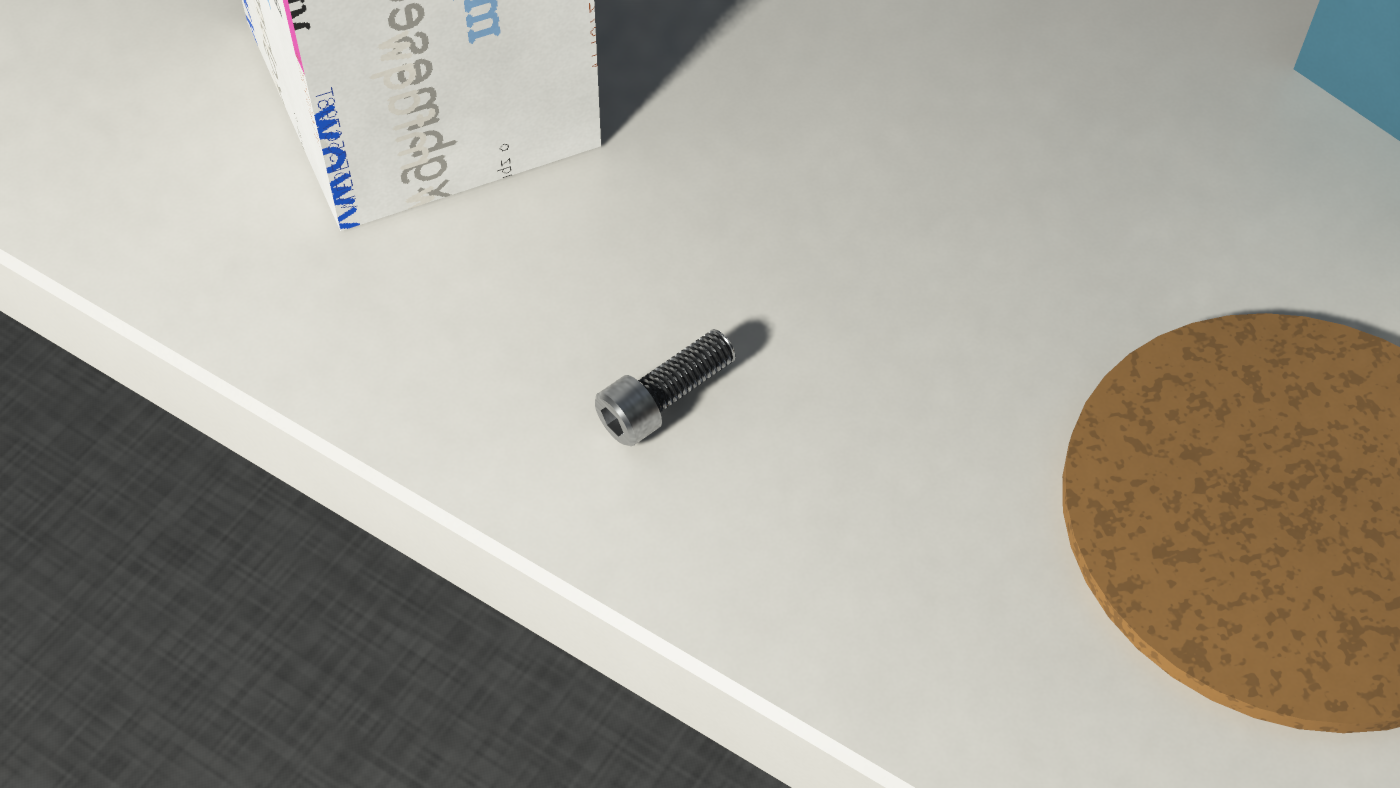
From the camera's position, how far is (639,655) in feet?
1.153

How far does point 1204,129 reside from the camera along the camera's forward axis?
1.374ft

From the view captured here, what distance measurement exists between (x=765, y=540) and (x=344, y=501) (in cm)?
8.9

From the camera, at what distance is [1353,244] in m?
0.400

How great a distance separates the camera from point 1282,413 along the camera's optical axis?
14.58 inches

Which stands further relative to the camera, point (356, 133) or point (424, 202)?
point (424, 202)

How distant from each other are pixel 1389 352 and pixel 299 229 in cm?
22.8

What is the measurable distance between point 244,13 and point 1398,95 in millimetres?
262

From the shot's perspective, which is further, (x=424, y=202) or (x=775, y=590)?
(x=424, y=202)

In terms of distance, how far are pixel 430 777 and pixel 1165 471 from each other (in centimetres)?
97.8

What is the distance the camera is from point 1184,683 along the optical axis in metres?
0.341

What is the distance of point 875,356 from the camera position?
1.254ft

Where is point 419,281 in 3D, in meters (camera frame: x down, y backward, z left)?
(-0.024, -0.392, 0.059)

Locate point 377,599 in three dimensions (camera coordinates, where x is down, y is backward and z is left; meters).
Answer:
(0.148, -1.346, 0.232)

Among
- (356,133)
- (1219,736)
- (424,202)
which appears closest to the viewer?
(1219,736)

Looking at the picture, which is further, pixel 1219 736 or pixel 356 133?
pixel 356 133

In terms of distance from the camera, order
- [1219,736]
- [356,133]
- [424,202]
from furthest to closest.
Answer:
[424,202], [356,133], [1219,736]

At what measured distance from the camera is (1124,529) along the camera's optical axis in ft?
1.164

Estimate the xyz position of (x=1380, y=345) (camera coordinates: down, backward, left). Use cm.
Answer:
(-1.0, -38.0, -13.8)

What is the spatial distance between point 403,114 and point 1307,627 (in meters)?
0.201

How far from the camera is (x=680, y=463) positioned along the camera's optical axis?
0.367 meters

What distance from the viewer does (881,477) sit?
36.6 cm
